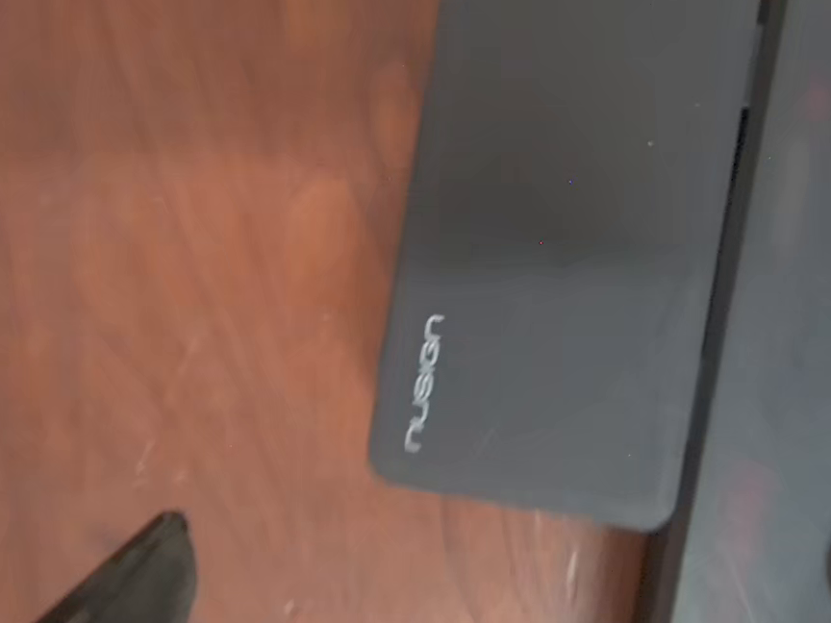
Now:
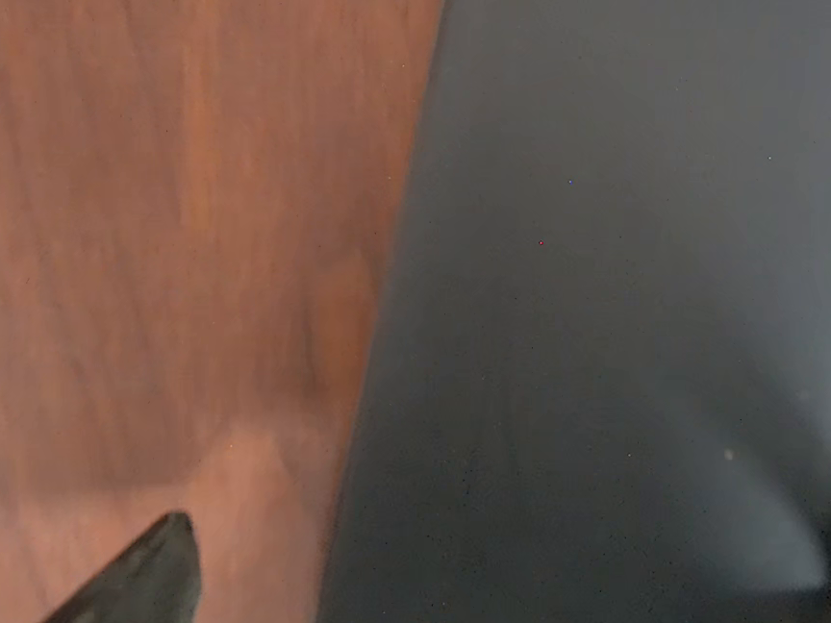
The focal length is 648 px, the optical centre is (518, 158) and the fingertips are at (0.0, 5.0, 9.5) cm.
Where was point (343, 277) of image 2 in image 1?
[392, 74]
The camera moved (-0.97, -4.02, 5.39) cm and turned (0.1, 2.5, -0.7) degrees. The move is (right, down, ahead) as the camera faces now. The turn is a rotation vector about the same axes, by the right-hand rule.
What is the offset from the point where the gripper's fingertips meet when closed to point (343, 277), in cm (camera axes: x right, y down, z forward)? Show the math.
Same point in image 1: (392, 74)
Lens distortion: small
With the camera's turn undone = (392, 74) rotated by (-0.1, -2.5, 0.7) degrees = (363, 73)
Shift in y = 73 - 277 = -204 px
Pixels from centre = 73 - 158 = -85 px
Depth = (focal length × move down - pixels from centre × move ahead) / shift = (648 × (-4.02) - (-85) × 5.39) / (-204) = (-2604.96 - (-458.15)) / (-204) = -2146.81 / (-204) = 10.5 cm
Right of the camera = (x - centre x) × depth / focal length = (343 - 518) × 10.5 / 648 = -2.8 cm
Down from the camera = (y - centre y) × depth / focal length = (277 - 158) × 10.5 / 648 = 1.9 cm
Offset = (right, down, depth) - fingertips = (-2.8, 1.9, 10.5) - (0.0, 5.0, 9.5) = (-2.8, -3.1, 1.0) cm
Between the fingers? no
